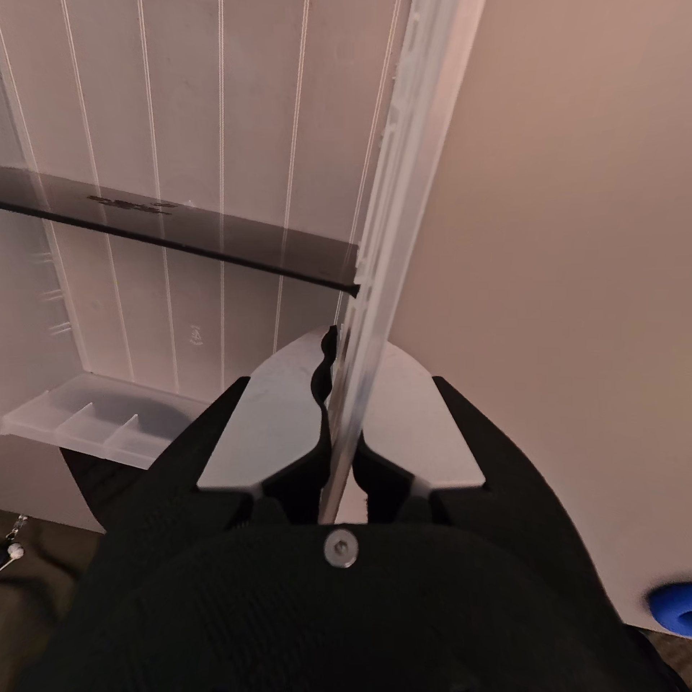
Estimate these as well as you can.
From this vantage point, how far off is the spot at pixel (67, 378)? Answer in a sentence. The spot at pixel (67, 378) lies at roughly 205mm from the camera.
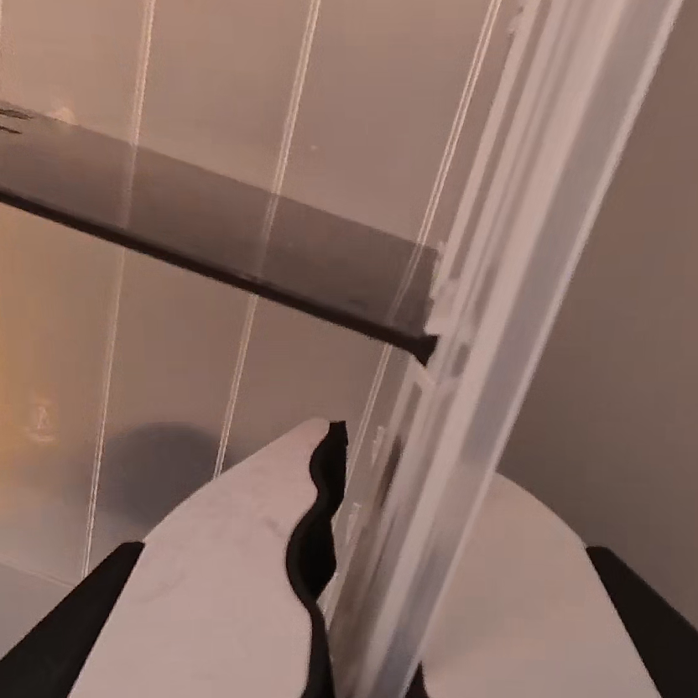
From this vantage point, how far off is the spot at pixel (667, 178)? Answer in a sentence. The spot at pixel (667, 178) lies at roughly 146mm from the camera.
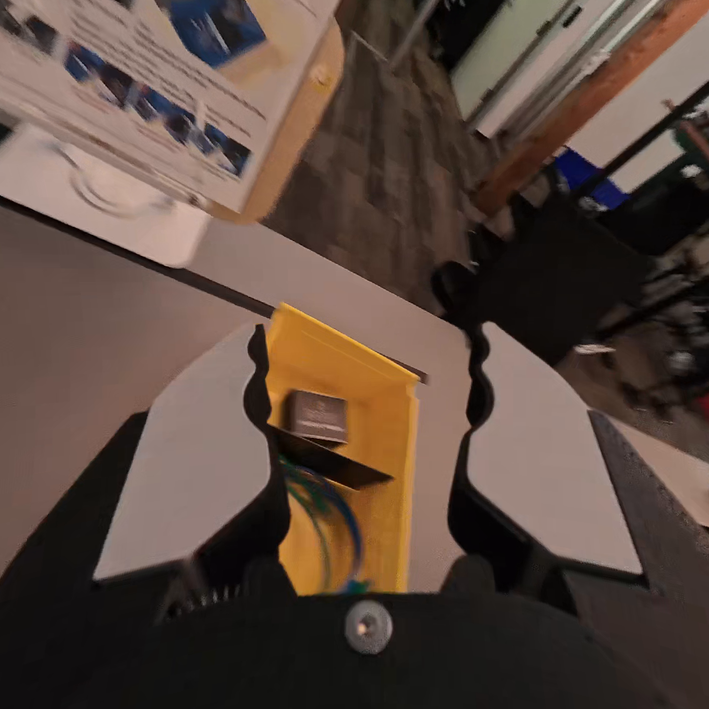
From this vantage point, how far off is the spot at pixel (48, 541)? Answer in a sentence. The spot at pixel (48, 541) lies at roughly 67mm from the camera.
